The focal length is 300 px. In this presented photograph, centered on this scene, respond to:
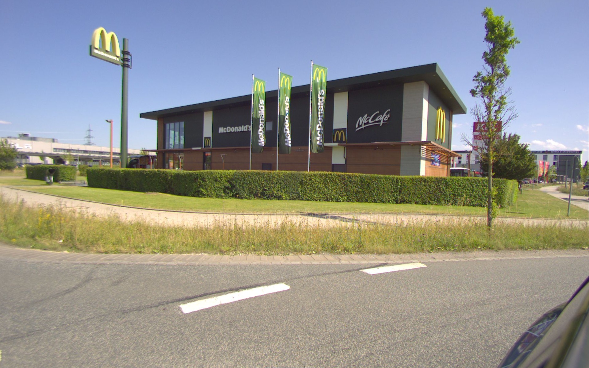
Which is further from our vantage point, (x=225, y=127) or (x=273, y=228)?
(x=225, y=127)

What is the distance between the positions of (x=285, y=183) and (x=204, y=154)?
25.4 m

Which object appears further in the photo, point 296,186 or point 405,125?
point 405,125

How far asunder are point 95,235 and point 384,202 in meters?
13.9

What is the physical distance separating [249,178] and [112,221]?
8994 millimetres

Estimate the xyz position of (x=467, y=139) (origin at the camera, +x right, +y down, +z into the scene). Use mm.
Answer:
(5181, -1167, 8911)

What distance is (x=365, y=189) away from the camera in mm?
17223

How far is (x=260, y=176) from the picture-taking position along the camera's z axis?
659 inches

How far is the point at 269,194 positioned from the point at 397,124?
1329 centimetres

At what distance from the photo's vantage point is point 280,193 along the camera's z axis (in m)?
16.9

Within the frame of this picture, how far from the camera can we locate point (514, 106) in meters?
8.17

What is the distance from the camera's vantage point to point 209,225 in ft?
26.1

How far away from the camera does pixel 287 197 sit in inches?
666

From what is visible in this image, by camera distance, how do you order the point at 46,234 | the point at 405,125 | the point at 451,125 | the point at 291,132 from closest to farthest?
the point at 46,234, the point at 405,125, the point at 291,132, the point at 451,125

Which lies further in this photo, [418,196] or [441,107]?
[441,107]

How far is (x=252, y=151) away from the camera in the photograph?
2791cm

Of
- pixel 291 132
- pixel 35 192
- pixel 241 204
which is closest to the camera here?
pixel 241 204

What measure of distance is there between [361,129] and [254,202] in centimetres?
1495

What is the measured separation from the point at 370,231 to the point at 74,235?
7.24 m

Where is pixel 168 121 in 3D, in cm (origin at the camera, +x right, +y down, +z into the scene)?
(-1753, -813, 4387)

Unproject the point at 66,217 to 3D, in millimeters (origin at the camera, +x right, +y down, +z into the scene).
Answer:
(-6419, 1014, 8730)

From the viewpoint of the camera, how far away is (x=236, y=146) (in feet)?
117

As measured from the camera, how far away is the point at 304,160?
29.9 meters
